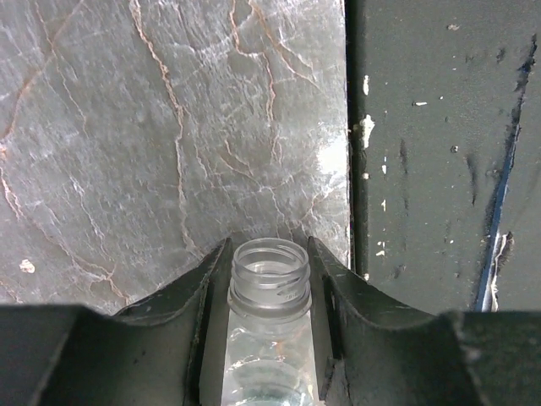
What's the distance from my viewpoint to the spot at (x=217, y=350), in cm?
10 centimeters
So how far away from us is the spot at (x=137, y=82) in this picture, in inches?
5 inches
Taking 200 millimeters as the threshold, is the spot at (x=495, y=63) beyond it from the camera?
No
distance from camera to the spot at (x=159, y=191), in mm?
138 millimeters
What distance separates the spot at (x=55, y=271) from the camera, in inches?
6 inches
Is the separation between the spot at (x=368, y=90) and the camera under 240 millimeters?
Yes
